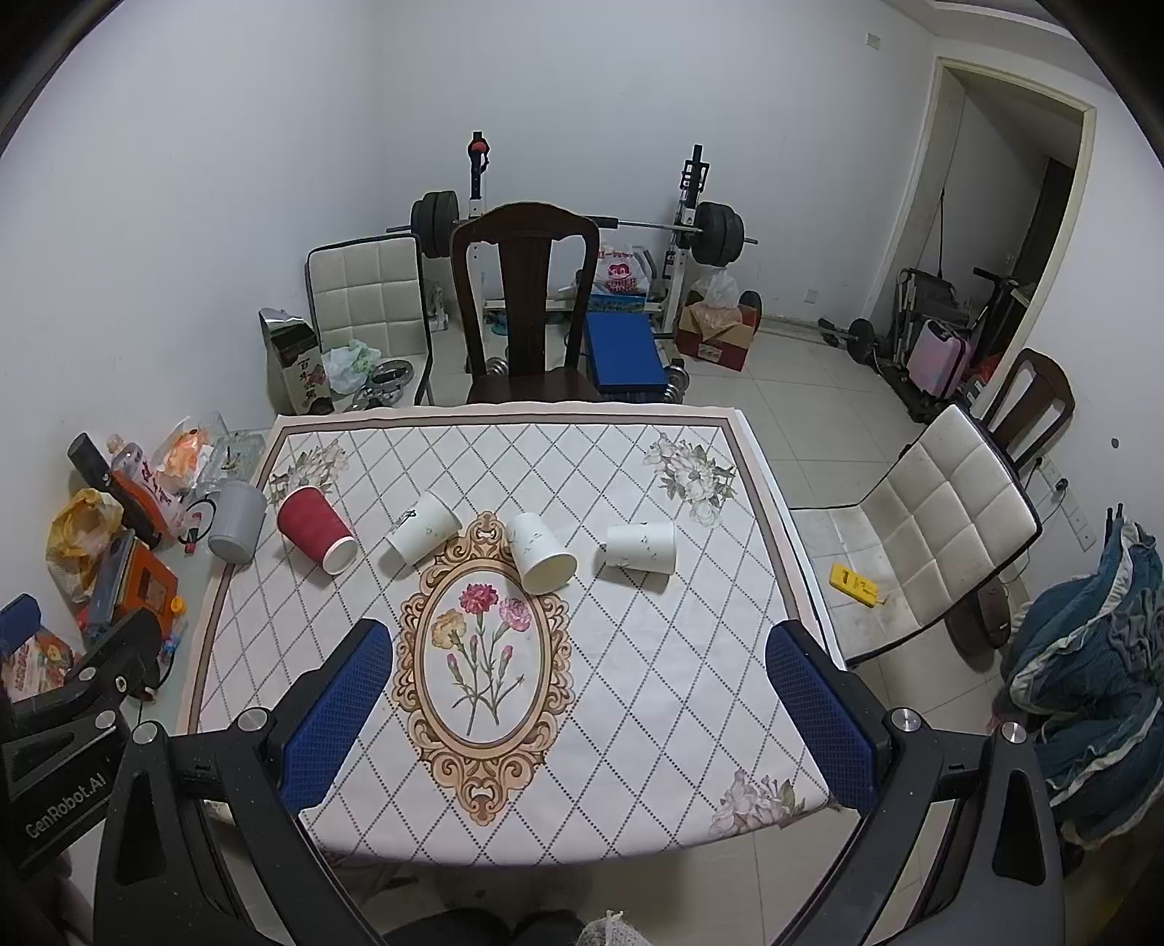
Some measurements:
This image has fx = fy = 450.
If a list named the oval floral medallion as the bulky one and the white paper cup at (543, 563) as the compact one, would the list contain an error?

No

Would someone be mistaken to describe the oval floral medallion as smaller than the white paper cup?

Yes

